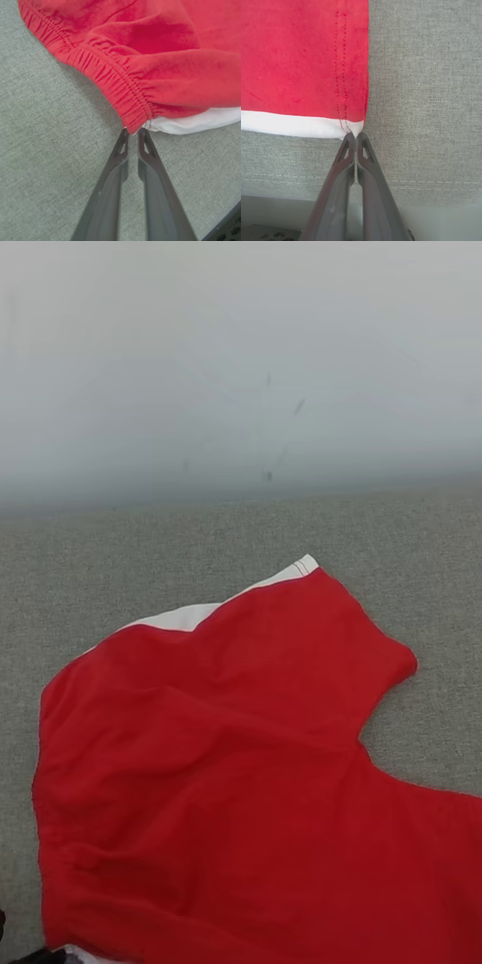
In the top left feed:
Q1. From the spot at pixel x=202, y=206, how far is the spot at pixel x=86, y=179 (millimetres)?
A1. 85

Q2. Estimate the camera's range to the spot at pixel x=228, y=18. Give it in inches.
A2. 5.7

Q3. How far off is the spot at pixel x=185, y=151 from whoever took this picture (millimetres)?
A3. 116

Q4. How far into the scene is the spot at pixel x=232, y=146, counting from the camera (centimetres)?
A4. 12.6

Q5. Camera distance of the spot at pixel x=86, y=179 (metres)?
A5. 0.104

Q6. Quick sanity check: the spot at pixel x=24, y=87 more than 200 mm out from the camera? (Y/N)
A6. N

